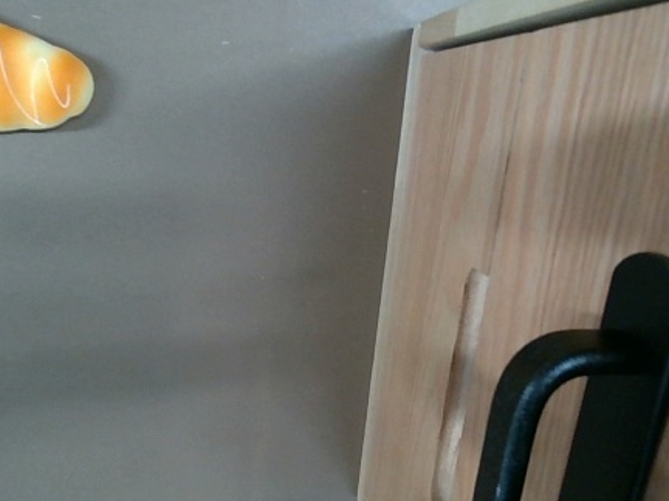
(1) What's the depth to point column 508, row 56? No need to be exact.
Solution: About 23 centimeters.
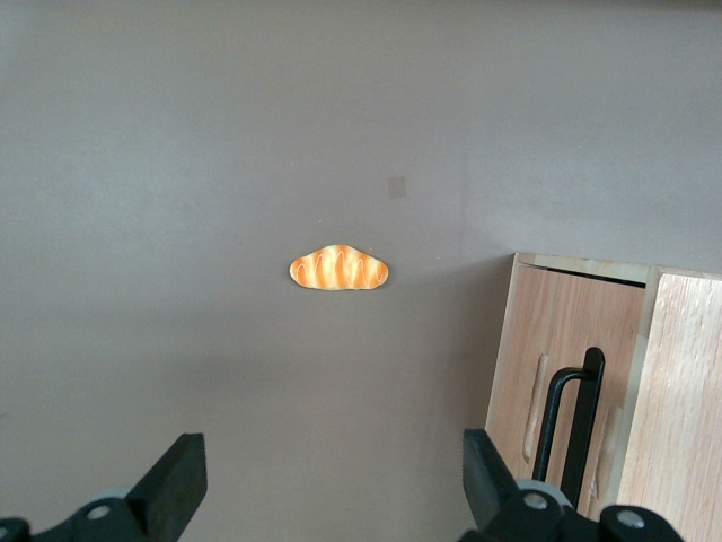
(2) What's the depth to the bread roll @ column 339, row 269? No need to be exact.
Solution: About 59 centimeters.
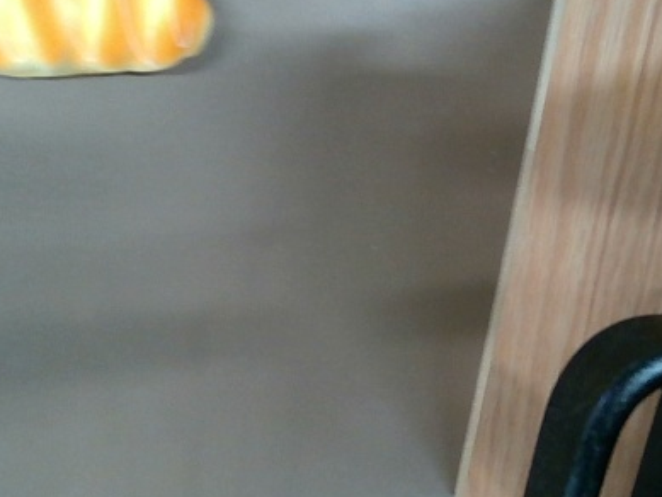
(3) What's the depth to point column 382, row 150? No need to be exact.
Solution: About 35 centimeters.
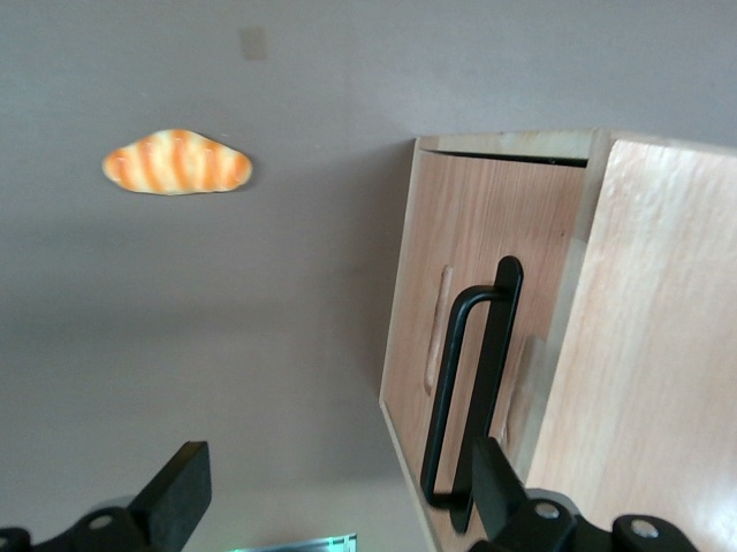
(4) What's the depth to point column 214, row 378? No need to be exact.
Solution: About 54 centimeters.
